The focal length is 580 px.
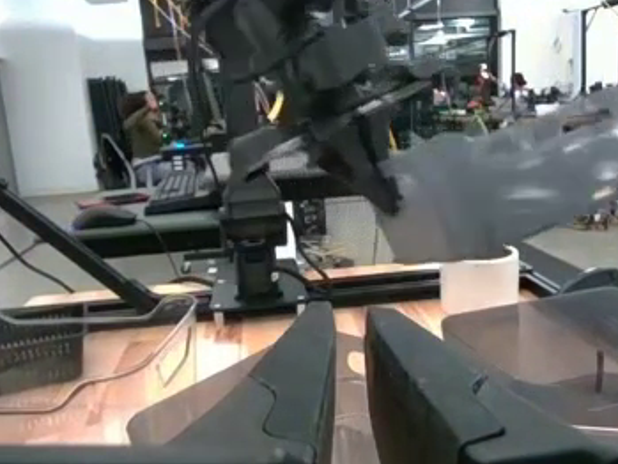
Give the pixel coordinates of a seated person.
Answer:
(142, 128)

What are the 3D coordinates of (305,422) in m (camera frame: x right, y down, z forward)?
(0.000, 0.021, 0.063)

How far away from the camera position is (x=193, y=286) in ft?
2.848

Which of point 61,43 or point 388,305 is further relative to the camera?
point 61,43

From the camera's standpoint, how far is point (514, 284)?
27.50 inches

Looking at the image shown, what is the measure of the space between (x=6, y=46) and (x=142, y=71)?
124.4 cm

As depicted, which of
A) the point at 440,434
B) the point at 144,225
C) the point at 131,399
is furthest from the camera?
the point at 144,225

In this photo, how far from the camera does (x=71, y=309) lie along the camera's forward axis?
30.32 inches

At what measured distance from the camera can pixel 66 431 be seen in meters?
0.518

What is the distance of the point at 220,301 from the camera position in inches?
30.04

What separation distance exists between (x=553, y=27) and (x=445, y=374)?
571.6 cm

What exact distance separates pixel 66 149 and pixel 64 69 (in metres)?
0.715

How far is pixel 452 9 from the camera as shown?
5.160 metres

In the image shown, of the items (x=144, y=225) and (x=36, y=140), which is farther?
(x=36, y=140)

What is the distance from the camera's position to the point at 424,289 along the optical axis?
2.547 ft

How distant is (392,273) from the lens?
2.694 ft

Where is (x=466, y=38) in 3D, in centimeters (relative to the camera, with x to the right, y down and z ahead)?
(140.3, -173.0, 510.1)

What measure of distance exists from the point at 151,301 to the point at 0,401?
0.741 feet
